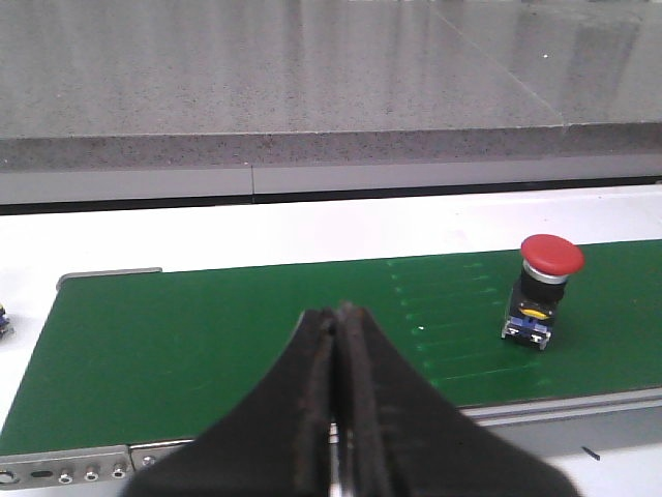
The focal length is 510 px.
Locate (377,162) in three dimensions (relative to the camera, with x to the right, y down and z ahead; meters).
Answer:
(0.053, -0.075, 0.600)

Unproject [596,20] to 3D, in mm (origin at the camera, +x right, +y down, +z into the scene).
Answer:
(525, -407, 1015)

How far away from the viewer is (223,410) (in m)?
0.312

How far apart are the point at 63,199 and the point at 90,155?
0.077 m

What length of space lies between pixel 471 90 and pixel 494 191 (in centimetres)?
14.0

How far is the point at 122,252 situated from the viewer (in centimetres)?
53.4

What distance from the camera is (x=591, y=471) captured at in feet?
1.162

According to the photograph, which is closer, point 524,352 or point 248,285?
point 524,352

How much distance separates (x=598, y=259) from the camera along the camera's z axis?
436 millimetres

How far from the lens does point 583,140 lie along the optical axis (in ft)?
2.007

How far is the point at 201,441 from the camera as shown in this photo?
0.061 metres

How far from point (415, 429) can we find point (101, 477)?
11.55 inches

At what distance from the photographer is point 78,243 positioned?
1.780 feet

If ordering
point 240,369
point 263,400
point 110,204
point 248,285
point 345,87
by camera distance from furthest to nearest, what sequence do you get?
point 345,87
point 110,204
point 248,285
point 240,369
point 263,400

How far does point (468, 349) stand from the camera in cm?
35.5

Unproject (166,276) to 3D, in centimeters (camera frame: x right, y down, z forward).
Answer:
(-13.3, 4.1, 40.7)

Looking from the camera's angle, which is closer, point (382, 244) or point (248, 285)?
point (248, 285)

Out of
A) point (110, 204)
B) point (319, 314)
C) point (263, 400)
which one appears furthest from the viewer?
point (110, 204)

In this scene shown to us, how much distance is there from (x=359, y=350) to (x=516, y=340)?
0.982 feet

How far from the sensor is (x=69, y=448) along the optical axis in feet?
0.947

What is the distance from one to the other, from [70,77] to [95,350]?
459mm

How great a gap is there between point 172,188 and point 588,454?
1.588 ft

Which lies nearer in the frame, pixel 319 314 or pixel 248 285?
pixel 319 314
